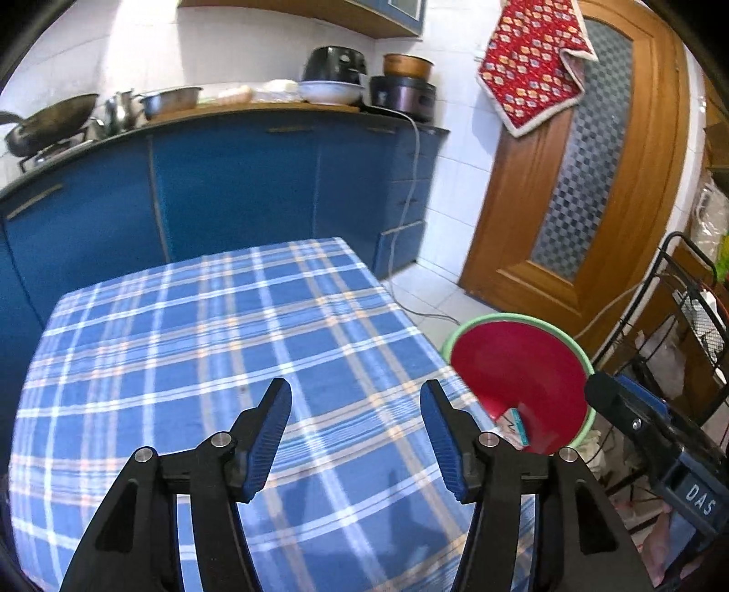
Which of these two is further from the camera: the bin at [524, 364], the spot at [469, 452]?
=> bin at [524, 364]
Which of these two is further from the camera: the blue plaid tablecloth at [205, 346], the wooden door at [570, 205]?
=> wooden door
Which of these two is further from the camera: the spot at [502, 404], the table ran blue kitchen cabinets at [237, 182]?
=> table ran blue kitchen cabinets at [237, 182]
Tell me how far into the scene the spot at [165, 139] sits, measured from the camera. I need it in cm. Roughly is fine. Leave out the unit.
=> 40
